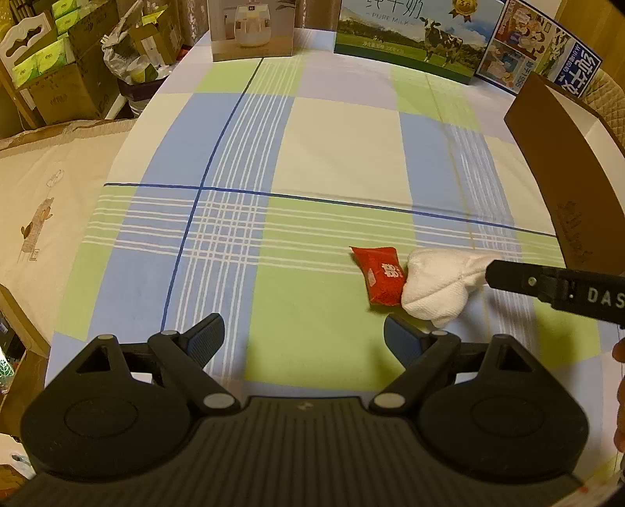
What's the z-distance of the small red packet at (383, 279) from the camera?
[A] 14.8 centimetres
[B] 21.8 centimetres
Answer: [B]
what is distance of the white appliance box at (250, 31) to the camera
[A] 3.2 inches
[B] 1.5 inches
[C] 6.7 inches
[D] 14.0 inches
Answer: [D]
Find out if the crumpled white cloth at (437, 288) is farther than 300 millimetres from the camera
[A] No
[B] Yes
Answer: [A]
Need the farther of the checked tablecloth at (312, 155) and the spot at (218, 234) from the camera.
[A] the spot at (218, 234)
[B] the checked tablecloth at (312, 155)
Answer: [B]
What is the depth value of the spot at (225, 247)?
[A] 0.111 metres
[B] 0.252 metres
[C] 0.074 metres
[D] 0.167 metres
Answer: [B]
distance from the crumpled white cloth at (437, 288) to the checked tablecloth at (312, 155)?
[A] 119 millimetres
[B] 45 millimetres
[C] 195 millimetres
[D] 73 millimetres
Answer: [C]
